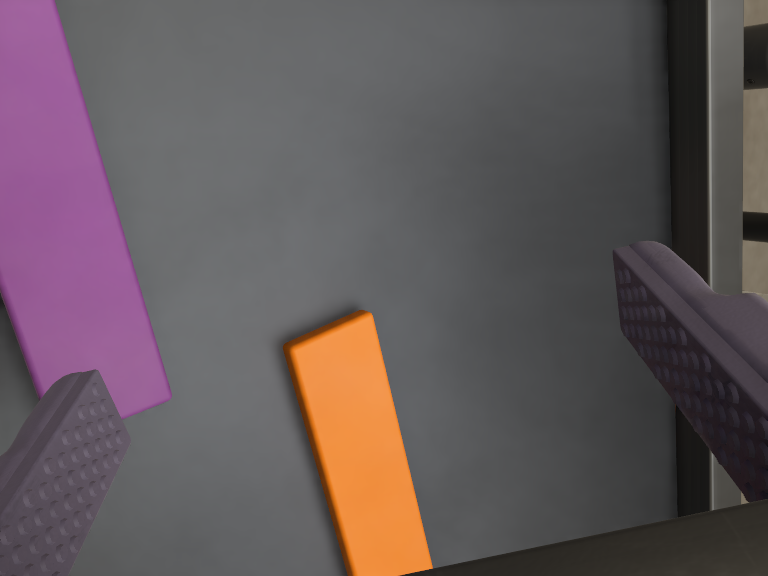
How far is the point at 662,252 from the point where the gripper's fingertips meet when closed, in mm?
64

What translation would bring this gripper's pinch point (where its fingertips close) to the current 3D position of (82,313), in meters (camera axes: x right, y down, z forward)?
(-0.080, -0.006, 0.046)

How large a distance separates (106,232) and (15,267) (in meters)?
0.03

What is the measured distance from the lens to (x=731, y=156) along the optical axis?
13.48 inches

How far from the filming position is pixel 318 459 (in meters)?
0.25

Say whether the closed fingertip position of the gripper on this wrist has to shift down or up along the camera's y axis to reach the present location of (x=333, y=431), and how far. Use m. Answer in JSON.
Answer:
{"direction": "down", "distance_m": 0.038}

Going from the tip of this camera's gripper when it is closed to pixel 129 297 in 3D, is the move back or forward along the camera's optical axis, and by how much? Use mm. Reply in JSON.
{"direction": "forward", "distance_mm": 53}

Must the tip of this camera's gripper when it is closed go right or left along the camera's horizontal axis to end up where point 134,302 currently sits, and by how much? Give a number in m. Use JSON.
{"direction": "left", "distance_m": 0.068}

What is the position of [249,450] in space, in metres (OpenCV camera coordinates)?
(-0.047, 0.056, 0.243)

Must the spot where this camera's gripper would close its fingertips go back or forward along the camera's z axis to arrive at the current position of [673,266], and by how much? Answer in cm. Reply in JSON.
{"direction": "back", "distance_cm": 2.2}

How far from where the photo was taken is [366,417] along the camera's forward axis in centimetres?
26.0

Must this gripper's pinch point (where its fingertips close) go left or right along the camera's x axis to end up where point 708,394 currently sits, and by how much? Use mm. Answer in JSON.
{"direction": "right", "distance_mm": 55}

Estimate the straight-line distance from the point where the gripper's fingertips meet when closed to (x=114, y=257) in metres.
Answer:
0.09

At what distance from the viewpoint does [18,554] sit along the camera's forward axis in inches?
4.35

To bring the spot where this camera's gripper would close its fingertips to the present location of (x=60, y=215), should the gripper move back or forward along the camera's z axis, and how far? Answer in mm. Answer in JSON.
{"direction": "forward", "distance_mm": 39}

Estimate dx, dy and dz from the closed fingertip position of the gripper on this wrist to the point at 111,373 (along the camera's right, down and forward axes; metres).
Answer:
(-0.075, 0.012, 0.053)

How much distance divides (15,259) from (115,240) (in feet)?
0.09

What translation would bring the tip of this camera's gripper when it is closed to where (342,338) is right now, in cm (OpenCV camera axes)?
(-1.0, 0.5, 9.6)

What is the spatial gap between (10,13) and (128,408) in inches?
4.40

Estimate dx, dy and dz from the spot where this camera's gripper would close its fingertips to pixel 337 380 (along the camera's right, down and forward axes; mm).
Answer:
(-11, 20, 98)
